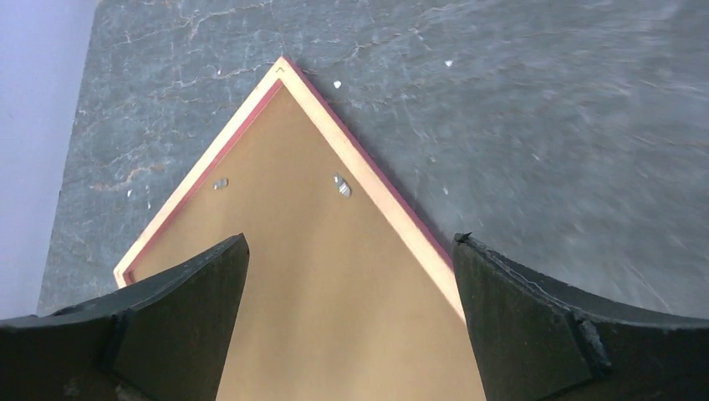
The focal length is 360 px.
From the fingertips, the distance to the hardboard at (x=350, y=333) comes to 6.8 inches.
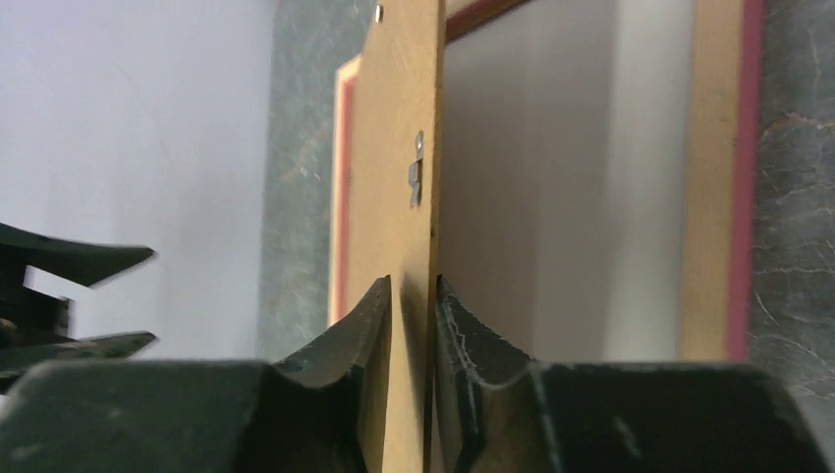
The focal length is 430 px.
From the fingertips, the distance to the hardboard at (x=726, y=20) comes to 6.2 inches.
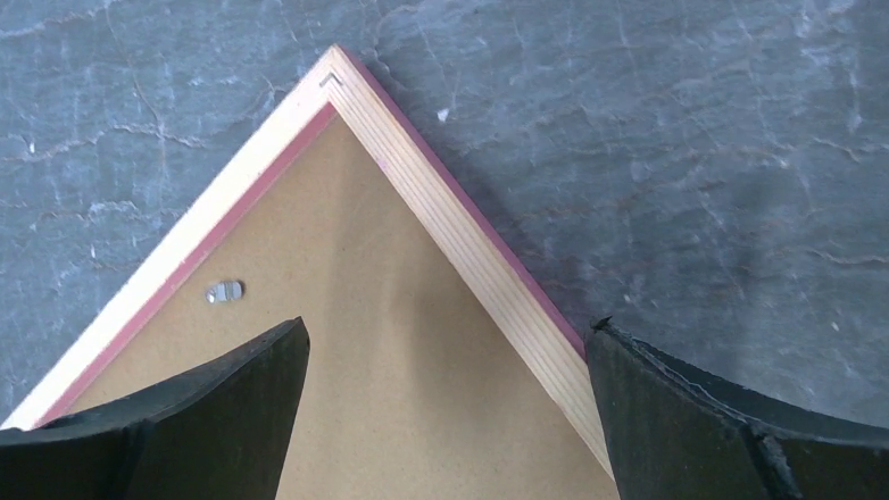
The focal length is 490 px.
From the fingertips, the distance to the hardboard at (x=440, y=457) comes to 2.5 inches.
